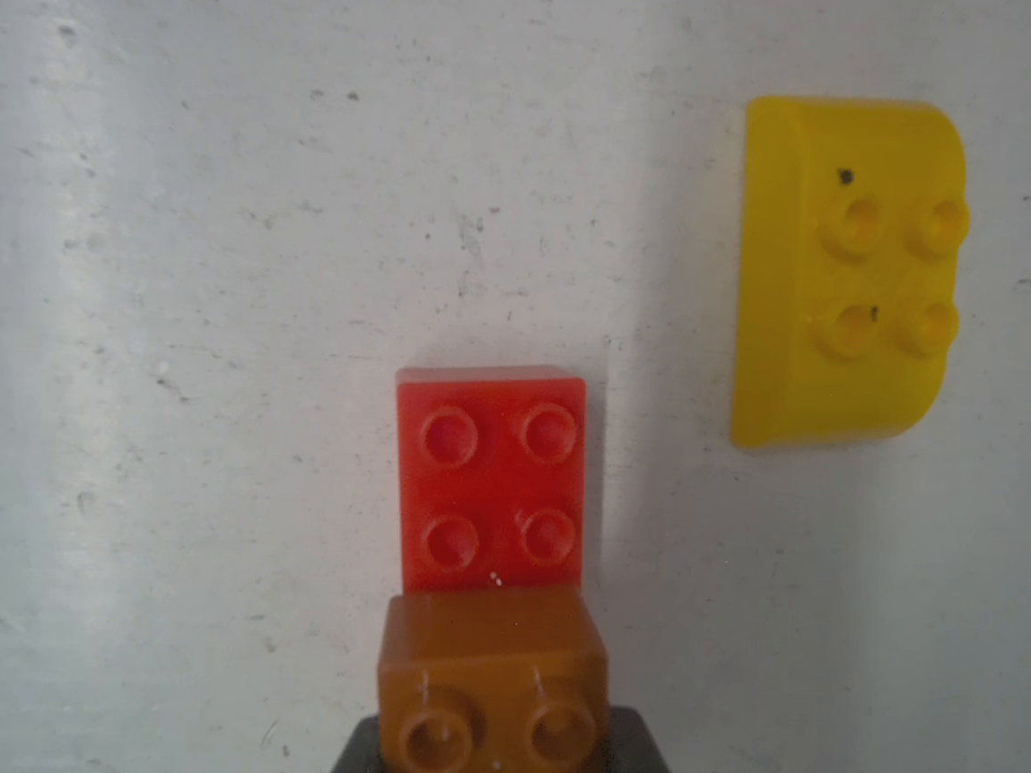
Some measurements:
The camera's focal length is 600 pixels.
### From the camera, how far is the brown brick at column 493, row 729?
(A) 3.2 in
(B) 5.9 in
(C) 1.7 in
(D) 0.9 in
(A)

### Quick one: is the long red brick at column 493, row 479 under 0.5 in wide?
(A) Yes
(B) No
(B)

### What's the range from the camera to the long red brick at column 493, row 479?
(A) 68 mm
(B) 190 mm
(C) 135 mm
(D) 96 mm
(D)

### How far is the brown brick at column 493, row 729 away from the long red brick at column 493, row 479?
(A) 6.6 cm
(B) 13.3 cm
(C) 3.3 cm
(C)

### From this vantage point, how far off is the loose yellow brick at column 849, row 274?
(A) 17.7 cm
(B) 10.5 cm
(B)

